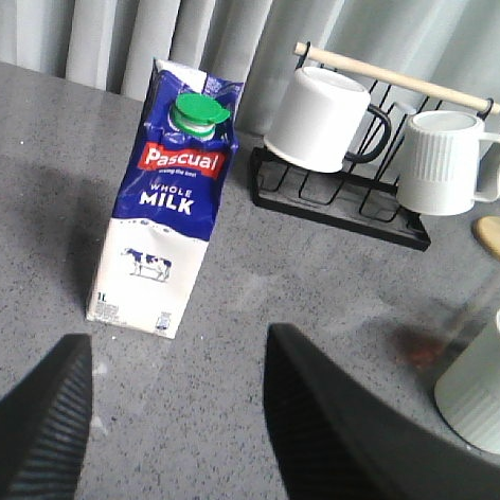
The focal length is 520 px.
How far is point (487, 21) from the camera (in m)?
0.703
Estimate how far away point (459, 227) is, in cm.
72.5
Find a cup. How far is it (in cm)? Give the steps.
Location: (483, 392)
Endpoints: (483, 332), (483, 449)
Size in pixels = 449 - 332 = 117 px
Real size ≈ 9.4 cm
Depth = focal length * real size / size in pixels = 520 * 9.4 / 117 = 41.8 cm
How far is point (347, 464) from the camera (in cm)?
7.3
